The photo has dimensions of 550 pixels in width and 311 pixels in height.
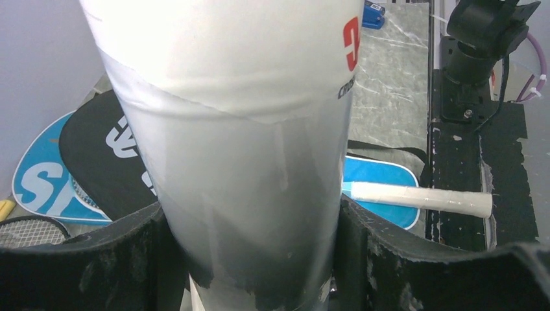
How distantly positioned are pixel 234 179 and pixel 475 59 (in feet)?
1.595

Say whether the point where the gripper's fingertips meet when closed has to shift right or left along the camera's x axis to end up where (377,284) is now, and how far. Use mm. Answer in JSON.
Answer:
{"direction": "right", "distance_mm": 35}

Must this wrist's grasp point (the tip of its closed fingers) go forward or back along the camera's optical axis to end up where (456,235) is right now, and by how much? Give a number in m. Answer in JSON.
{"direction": "forward", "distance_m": 0.201}

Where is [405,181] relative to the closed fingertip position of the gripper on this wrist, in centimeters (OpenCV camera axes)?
(18.2, 1.5, 22.7)

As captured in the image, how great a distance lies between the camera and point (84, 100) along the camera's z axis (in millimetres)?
630

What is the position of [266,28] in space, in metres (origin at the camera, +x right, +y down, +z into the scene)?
(-0.001, -0.022, 0.048)

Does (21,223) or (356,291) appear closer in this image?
(356,291)

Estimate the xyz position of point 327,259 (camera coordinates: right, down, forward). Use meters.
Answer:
(0.020, 0.038, 0.105)

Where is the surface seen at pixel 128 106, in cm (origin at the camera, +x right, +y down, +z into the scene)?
(-3.2, -1.1, 6.1)

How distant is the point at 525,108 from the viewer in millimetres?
421

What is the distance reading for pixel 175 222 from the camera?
0.084 m

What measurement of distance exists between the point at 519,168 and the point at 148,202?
0.535m

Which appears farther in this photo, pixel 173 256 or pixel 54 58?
pixel 54 58

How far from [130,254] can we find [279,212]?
4.4 centimetres

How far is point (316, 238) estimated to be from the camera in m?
0.087

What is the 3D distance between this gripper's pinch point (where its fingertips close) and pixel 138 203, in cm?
35.4

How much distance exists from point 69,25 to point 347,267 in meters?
0.731

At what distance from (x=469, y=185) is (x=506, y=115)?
0.141 meters

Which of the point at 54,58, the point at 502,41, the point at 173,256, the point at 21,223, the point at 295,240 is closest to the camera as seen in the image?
the point at 295,240

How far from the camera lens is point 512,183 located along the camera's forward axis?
14.44 inches

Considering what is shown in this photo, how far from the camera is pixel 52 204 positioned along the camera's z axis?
471mm

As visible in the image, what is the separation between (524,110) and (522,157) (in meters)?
0.088

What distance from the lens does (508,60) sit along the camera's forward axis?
412 millimetres

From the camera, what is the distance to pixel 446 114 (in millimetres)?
434

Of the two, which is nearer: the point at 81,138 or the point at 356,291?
the point at 356,291

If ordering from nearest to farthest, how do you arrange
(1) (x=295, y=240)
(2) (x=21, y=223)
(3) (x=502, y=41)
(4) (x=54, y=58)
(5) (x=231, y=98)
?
1. (5) (x=231, y=98)
2. (1) (x=295, y=240)
3. (3) (x=502, y=41)
4. (2) (x=21, y=223)
5. (4) (x=54, y=58)

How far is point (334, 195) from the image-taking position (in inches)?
3.29
